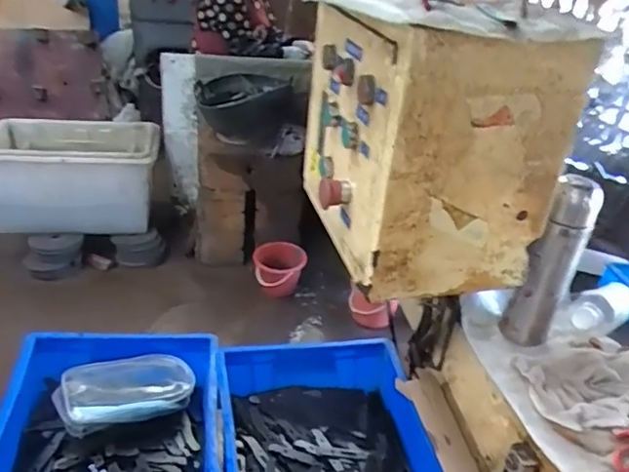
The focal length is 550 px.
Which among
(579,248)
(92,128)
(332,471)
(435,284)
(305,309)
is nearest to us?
(435,284)

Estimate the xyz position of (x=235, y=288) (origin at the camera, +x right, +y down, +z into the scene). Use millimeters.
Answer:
(-314, 207, 2178)

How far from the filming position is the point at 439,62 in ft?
1.559

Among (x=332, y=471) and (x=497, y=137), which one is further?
(x=332, y=471)

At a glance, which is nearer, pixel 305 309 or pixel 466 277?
pixel 466 277

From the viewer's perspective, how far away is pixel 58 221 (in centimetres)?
224.1

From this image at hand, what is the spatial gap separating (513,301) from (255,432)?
433 mm

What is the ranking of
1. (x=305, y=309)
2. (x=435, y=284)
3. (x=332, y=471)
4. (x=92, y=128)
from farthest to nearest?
(x=92, y=128) > (x=305, y=309) > (x=332, y=471) > (x=435, y=284)

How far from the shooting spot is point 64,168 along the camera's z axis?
7.090 ft

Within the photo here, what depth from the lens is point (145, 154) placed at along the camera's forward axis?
210.6cm

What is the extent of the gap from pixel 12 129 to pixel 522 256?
2386 millimetres

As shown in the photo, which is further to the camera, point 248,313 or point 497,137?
point 248,313

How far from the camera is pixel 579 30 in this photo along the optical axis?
0.479 meters

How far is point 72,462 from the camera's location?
780 millimetres

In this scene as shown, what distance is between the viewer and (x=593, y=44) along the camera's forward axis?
500mm

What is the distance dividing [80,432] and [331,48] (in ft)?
2.162

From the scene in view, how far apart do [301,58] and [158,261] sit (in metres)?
1.115

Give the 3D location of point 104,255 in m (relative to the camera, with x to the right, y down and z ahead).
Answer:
(-0.886, 0.080, 2.316)

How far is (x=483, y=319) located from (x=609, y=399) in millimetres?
208

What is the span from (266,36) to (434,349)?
2086 mm

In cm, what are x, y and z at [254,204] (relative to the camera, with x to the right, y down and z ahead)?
(-25.7, -13.5, 233.1)

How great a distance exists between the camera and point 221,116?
2184mm

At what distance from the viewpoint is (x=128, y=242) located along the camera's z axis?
2.298 meters
